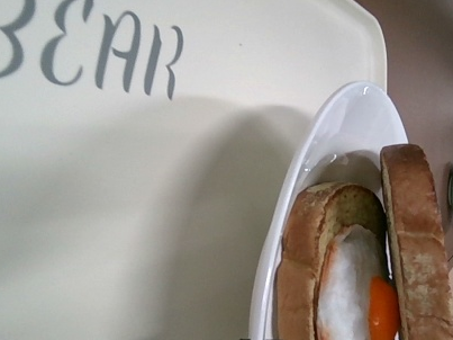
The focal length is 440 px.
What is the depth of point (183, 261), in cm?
18.4
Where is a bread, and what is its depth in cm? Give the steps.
Location: (419, 258)
Endpoints: (399, 304), (451, 298)
Apparent size = √((451 − 399)² + (304 − 298)²) = 52 px
Physical size ≈ 2.0 cm
Depth = focal length × physical size ÷ apparent size = 440 × 2.0 ÷ 52 = 16.9 cm
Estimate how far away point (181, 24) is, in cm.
17.7
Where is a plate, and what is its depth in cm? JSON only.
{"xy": [359, 122], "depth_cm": 22.7}
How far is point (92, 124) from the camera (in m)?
0.144
